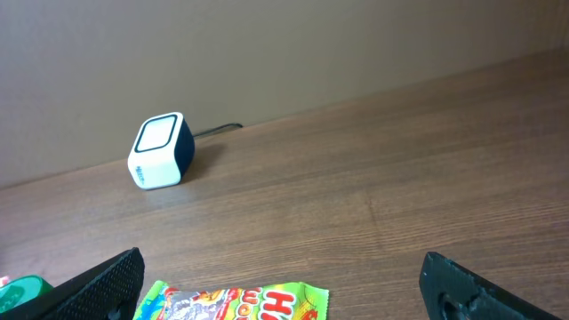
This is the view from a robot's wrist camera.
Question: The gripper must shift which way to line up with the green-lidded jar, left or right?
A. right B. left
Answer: B.

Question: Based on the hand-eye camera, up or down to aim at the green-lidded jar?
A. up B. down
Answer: B.

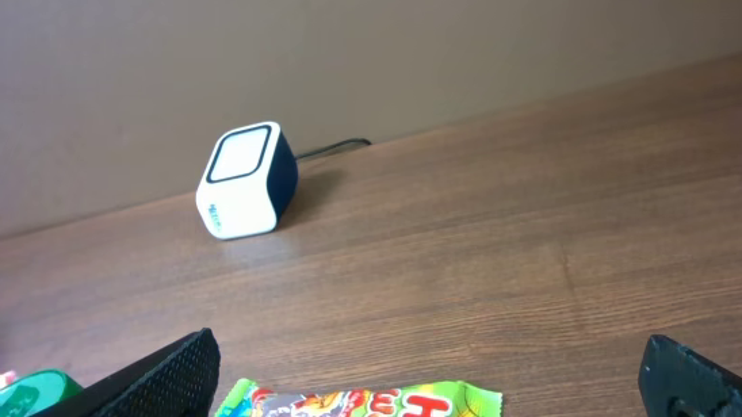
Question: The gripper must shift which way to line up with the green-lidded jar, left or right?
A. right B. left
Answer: B.

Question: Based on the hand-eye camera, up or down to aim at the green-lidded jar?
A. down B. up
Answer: A.

